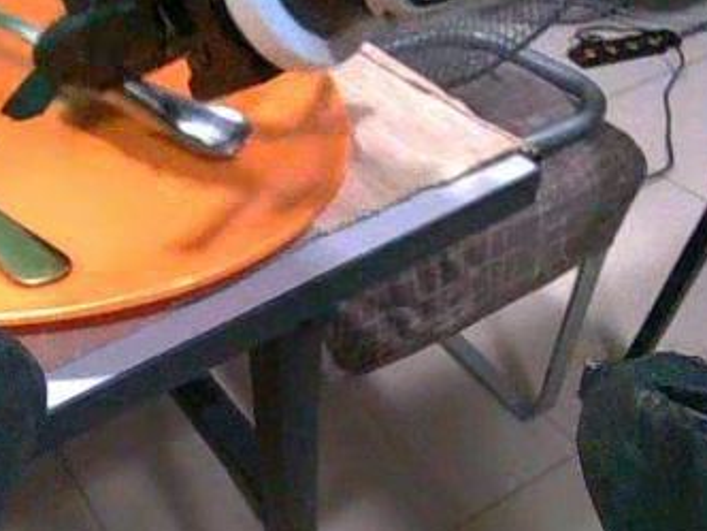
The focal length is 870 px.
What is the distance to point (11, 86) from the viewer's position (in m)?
0.313

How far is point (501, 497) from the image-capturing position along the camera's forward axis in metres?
0.941

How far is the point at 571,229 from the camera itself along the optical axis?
80.0 cm

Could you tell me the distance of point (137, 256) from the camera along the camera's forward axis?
0.810 feet

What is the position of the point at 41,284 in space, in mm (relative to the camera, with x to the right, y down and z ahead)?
(-87, 5, 234)

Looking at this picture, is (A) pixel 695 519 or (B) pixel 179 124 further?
(B) pixel 179 124

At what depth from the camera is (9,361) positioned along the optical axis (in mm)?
89

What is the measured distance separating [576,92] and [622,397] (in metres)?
0.784

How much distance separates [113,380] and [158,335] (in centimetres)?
1.8

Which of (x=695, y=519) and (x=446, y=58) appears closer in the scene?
(x=695, y=519)

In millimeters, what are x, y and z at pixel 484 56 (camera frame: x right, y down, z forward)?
(121, -197, 858)

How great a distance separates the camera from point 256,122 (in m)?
0.302

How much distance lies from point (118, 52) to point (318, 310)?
0.100 metres

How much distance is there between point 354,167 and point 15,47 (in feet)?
0.487

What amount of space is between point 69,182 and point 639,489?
224mm

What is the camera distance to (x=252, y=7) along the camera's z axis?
0.713 ft

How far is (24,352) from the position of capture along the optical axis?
0.307ft

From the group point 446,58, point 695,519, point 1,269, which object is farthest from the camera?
point 446,58

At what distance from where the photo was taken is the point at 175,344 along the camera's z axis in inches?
9.16

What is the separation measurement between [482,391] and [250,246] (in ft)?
2.699

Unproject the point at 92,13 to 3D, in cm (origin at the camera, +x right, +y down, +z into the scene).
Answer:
(-7.8, -7.5, 25.5)

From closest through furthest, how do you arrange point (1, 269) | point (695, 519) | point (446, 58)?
point (695, 519) → point (1, 269) → point (446, 58)
